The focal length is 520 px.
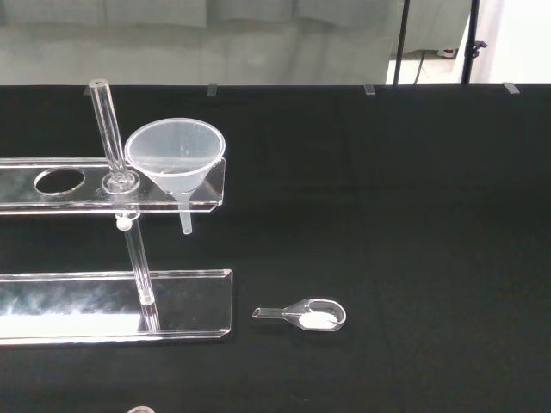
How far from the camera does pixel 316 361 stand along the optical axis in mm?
571

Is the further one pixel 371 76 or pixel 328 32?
pixel 371 76

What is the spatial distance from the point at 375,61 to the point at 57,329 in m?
1.073

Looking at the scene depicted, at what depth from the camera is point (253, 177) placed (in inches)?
32.32

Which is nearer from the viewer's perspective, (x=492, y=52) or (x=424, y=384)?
(x=424, y=384)

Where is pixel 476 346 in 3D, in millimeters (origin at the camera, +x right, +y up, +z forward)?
(221, -155, 591)

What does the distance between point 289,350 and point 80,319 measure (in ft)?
0.796

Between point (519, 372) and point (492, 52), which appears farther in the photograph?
point (492, 52)

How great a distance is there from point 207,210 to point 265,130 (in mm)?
464

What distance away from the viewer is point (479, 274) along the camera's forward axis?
67.3 centimetres

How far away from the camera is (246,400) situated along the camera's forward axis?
0.536 m

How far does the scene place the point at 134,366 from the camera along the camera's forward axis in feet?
1.849

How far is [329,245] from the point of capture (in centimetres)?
70.7

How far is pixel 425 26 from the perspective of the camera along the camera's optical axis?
5.290ft

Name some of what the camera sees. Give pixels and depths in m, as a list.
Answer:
- funnel (176, 158): 0.518 m

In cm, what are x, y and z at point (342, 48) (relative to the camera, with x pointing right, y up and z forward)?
(16.5, 40.8, 135.4)

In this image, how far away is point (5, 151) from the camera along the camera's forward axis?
2.830 feet

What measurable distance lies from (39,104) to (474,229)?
0.785 metres
